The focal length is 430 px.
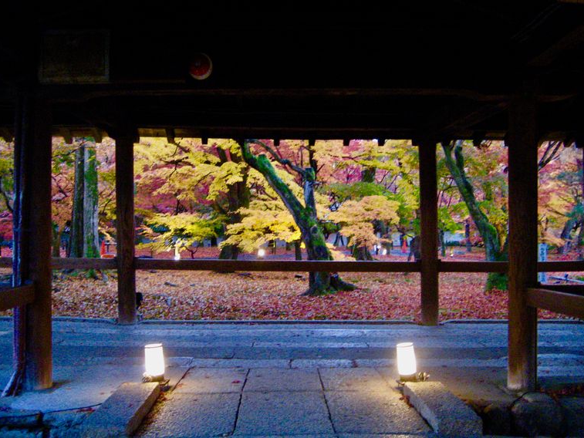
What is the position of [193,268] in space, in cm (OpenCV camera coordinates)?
(-156, 79, 675)

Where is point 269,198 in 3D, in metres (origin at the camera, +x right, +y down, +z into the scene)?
(-0.68, -0.62, 12.95)

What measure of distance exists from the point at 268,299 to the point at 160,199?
6.46 meters

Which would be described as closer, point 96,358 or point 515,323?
point 515,323

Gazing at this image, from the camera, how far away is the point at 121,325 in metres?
6.86

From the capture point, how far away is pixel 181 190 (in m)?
13.7

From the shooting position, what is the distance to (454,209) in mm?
13018

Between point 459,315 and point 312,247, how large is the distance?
12.7ft

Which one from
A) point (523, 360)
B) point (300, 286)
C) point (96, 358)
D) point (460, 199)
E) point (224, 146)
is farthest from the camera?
point (460, 199)

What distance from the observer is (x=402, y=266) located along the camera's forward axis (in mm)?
6749

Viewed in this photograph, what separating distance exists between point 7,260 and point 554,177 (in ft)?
47.7

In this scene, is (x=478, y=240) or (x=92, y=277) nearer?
(x=92, y=277)

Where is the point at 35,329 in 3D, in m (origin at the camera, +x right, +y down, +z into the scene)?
(-2.49, 1.08, 4.14)

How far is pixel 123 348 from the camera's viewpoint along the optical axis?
554 centimetres

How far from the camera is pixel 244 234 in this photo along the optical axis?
11.4 meters

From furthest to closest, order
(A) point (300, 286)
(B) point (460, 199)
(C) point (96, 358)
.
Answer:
(B) point (460, 199) > (A) point (300, 286) > (C) point (96, 358)

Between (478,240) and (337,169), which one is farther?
(478,240)

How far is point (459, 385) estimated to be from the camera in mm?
4167

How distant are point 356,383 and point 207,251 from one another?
64.9 ft

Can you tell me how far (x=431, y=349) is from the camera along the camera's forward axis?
217 inches

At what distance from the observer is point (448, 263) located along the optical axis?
22.6 feet

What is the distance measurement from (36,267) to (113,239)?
16.3 meters

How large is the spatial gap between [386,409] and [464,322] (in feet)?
13.6
